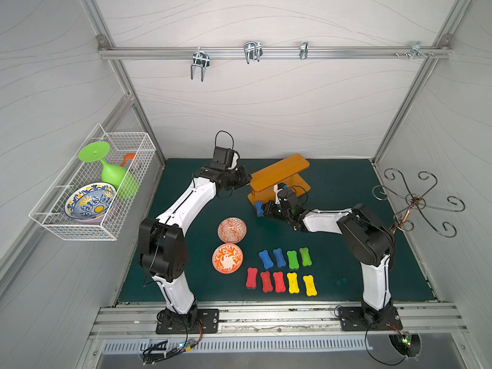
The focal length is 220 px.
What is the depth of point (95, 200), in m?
0.644
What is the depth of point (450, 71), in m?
0.800
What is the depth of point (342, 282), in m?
0.840
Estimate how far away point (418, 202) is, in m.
0.681
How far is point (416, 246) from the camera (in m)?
0.973
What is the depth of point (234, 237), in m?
0.944
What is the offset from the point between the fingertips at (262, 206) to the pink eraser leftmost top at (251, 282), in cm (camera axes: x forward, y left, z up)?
-16.4, 4.1, -25.8
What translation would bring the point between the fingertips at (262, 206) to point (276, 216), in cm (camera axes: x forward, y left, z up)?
-10.7, -5.2, -2.7
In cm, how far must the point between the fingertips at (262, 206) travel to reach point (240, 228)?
13.5
